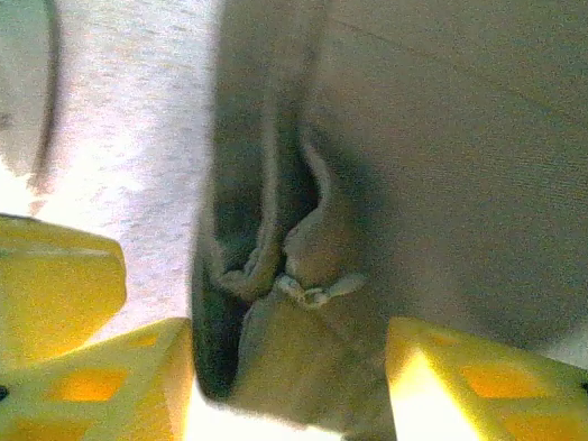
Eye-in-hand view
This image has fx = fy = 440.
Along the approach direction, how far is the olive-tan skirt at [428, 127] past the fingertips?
52 millimeters.
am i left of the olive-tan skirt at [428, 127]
Yes.
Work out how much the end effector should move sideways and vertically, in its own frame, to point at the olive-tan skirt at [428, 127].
Right: 40 millimeters, up: 29 millimeters.
